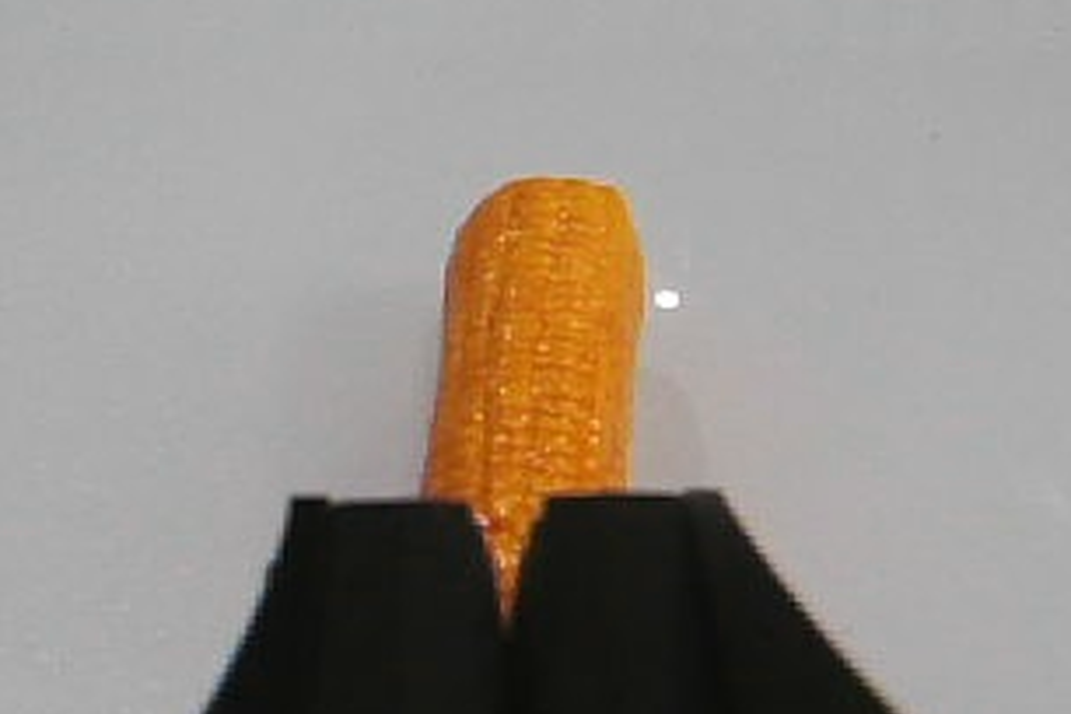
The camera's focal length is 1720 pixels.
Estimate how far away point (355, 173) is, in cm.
47.9
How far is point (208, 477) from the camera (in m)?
0.372
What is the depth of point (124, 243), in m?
0.451
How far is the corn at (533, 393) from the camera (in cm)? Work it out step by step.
Physical size ≈ 3.9 cm
Edges: (440, 383), (635, 405)
Size in the image = √((635 - 440)² + (405 - 383)²) = 196 px
Depth = focal length × physical size / size in the image = 1720 × 3.9 / 196 = 34.2 cm
